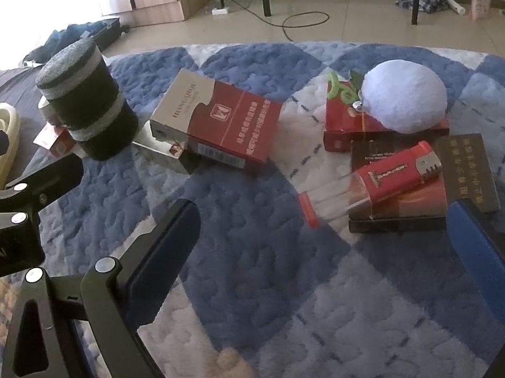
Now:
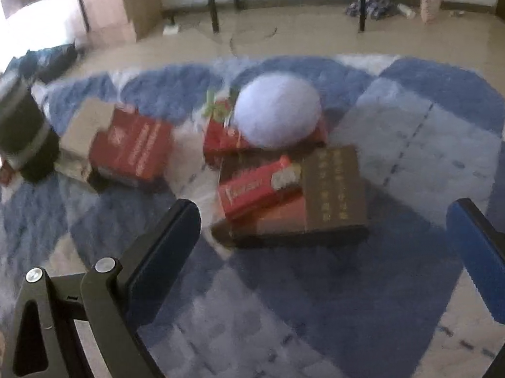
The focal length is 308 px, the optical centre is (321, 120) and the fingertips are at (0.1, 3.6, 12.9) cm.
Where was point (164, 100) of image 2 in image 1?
[258, 78]
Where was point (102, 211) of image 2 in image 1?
[196, 193]
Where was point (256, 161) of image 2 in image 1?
[388, 145]
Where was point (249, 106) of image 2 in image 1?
[386, 89]
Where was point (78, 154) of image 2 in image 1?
[174, 129]
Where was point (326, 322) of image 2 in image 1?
[453, 302]
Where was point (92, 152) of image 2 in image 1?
[191, 128]
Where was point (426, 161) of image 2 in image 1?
out of view
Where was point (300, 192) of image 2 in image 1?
[437, 177]
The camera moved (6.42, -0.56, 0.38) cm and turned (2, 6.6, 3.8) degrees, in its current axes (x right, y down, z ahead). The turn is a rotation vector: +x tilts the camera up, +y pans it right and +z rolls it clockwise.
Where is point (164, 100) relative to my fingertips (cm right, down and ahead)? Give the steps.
Same point in image 1: (258, 78)
Lens distortion: too large to triangulate
Depth ≈ 30.1 cm
Right of the camera ≈ -16.9 cm
Down from the camera ≈ -2.1 cm
Offset = (right, down, depth) - fingertips = (-16.9, -2.1, 30.1) - (0.1, 3.6, 12.9) = (-17.0, -5.7, 17.2) cm
Is that point where the fingertips would close? no
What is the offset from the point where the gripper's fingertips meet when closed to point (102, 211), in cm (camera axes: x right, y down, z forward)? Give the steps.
Same point in image 1: (196, 193)
Lens distortion: too large to triangulate
Depth ≈ 19.7 cm
Right of the camera ≈ -18.0 cm
Down from the camera ≈ 7.5 cm
Offset = (right, down, depth) - fingertips = (-18.0, 7.5, 19.7) - (0.1, 3.6, 12.9) = (-18.1, 3.9, 6.8) cm
Is that point where the fingertips would close? no
